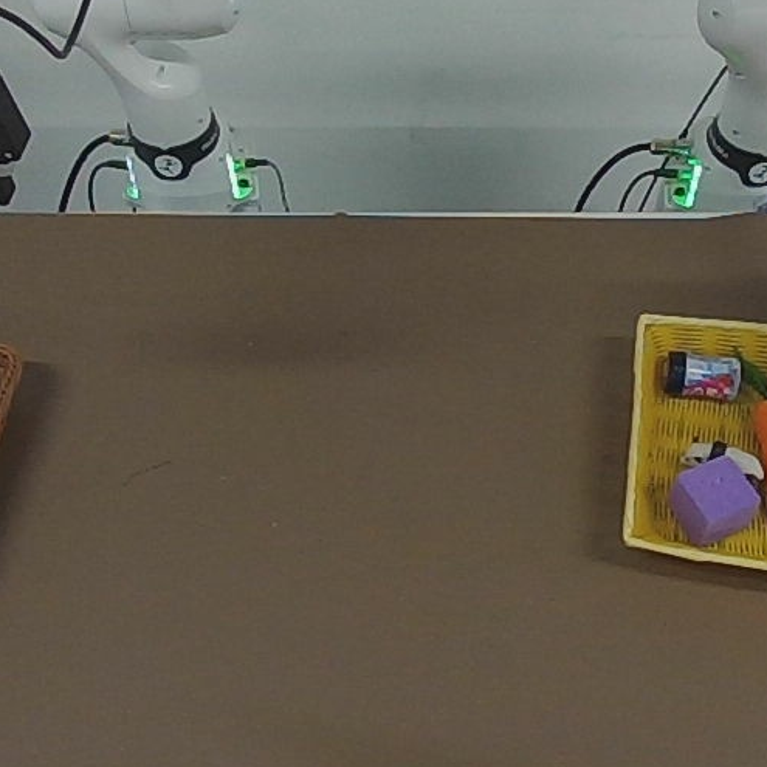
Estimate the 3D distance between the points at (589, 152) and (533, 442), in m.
1.08
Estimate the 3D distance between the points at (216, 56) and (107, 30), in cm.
67.1
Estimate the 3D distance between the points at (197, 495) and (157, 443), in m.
0.08
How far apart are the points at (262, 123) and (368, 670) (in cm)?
132.1
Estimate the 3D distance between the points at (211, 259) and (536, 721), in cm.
68.9
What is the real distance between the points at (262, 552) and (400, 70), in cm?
114.8
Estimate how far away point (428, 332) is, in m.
1.13
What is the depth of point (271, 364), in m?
1.10
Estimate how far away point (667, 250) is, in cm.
122.0
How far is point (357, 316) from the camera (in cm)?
114.6
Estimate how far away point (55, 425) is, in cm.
104.7
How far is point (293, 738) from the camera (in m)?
0.85
